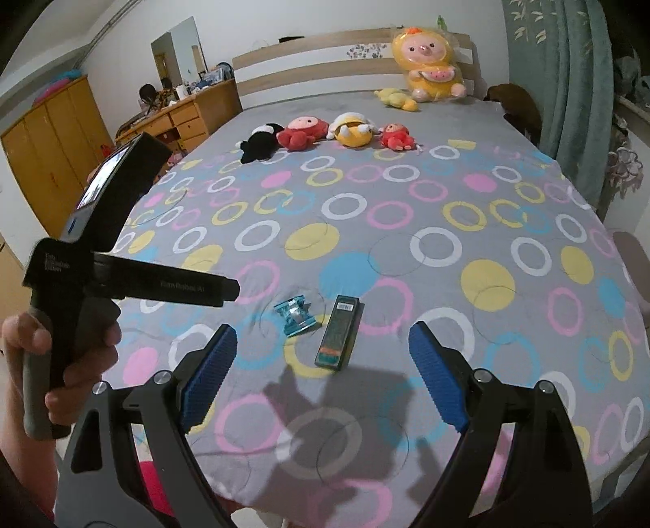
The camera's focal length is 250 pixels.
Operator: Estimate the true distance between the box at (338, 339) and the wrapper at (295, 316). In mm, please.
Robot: Roughly 75mm
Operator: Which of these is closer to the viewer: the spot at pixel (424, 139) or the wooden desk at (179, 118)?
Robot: The spot at pixel (424, 139)
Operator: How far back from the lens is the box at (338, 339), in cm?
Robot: Roughly 35.1cm
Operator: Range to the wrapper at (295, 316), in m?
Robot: Roughly 0.376m
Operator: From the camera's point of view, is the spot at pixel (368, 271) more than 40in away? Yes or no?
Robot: No
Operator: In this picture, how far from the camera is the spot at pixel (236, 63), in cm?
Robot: Roughly 144.6cm
